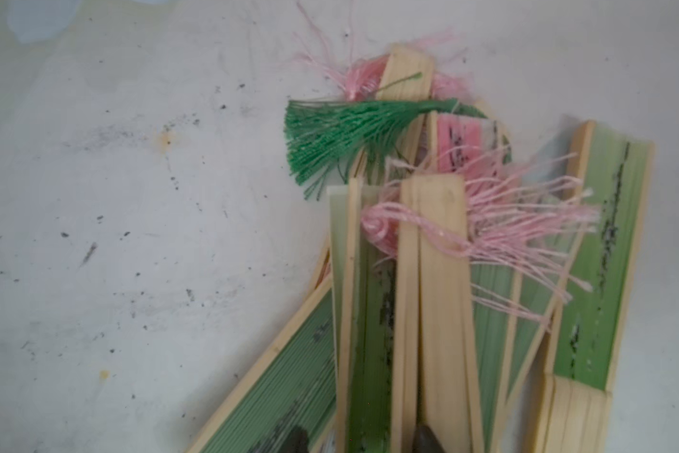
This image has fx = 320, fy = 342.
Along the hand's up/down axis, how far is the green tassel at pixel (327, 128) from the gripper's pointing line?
Up 6.9 centimeters.

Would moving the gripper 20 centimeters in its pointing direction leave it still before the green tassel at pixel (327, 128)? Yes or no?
No.

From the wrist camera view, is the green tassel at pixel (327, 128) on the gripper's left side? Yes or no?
Yes.

